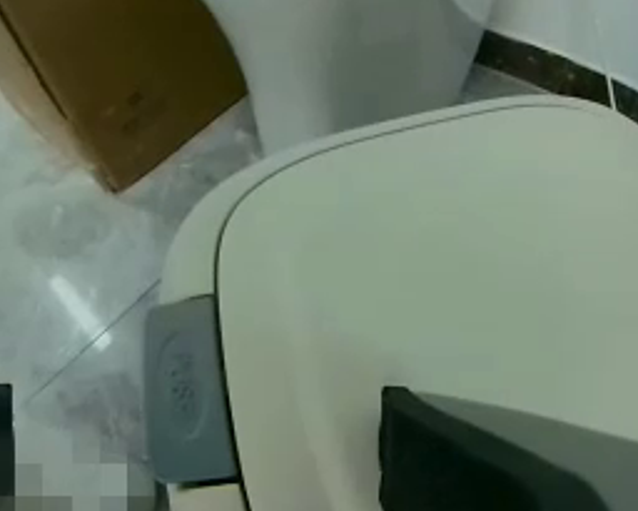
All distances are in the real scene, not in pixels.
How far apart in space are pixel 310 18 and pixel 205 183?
42.4cm

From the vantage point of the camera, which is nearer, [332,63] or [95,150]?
[332,63]

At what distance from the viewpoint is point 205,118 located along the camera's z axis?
75.6 centimetres

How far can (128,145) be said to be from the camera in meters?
0.619

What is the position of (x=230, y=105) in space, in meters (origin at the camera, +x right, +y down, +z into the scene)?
(-0.187, -0.341, 0.800)

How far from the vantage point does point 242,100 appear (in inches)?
32.04

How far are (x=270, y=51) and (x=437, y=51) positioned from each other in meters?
0.209

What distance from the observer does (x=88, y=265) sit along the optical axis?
58.3 cm

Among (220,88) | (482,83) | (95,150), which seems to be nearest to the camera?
(95,150)

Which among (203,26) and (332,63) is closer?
(332,63)

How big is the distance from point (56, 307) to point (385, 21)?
0.640 meters

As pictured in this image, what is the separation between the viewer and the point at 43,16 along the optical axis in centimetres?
36.0

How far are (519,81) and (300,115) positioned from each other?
65.1 cm

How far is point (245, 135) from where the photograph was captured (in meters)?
0.754

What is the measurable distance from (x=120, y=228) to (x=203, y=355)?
60.3 centimetres

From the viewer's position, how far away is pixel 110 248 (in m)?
0.604

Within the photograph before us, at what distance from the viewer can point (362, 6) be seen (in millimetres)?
322

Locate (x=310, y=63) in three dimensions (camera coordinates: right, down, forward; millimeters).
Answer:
(0, -213, 400)

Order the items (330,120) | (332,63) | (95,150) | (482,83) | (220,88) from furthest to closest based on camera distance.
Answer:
1. (482,83)
2. (220,88)
3. (95,150)
4. (330,120)
5. (332,63)

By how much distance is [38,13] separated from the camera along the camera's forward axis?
352 millimetres

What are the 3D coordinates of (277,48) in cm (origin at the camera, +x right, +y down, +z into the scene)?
(-3.5, -23.0, 38.8)

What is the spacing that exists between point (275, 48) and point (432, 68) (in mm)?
211

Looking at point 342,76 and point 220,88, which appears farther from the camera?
point 220,88
